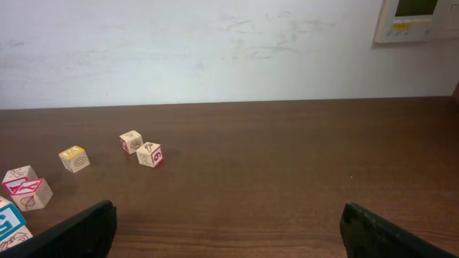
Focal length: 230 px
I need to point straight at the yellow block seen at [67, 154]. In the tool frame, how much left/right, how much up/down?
You'd move 10.8 inches to the left and 5.3 inches down.

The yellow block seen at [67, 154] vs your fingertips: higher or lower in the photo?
The yellow block seen at [67, 154] is higher in the photo.

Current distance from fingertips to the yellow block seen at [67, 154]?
Estimated at 16.0 inches.

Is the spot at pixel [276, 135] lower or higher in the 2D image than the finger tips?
The spot at pixel [276, 135] is higher in the 2D image.

